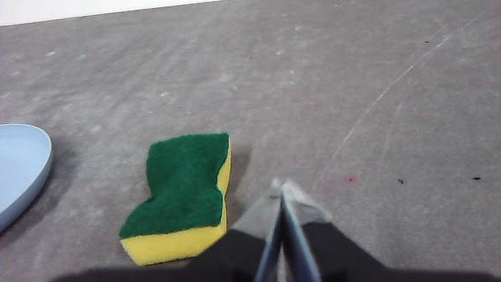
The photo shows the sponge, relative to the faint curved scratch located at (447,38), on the left.
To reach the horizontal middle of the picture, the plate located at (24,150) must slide right.
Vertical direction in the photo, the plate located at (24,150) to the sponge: down.
